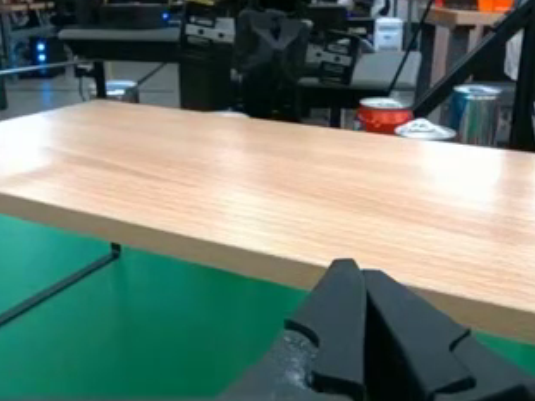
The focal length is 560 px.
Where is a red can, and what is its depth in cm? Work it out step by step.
Position in the image: (384, 114)
Endpoints: (356, 116), (412, 116)
Size in the image = 412 - 356 = 56 px
Physical size: about 5.9 cm
Depth = focal length * physical size / size in the image = 560 * 5.9 / 56 = 59.0 cm
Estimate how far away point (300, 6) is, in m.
0.573
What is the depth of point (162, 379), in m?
0.394
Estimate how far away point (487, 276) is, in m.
0.197
